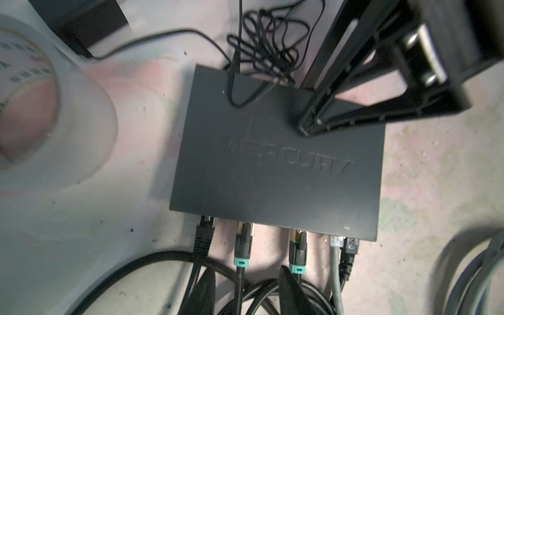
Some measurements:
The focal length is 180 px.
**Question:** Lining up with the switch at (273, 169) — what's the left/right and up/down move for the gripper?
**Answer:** Approximately 2.2 cm to the right and 2.8 cm up.

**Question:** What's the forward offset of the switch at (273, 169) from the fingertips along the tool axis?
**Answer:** It's 5.7 cm.

